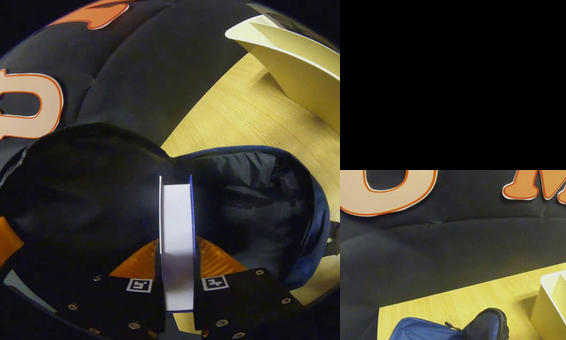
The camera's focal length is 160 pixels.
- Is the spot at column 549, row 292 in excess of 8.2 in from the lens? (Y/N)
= Y.
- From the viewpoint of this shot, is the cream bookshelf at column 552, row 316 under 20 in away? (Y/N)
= Y.
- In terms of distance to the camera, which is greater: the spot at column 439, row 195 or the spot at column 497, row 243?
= spot at column 497, row 243
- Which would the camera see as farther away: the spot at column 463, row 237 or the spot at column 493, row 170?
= spot at column 463, row 237
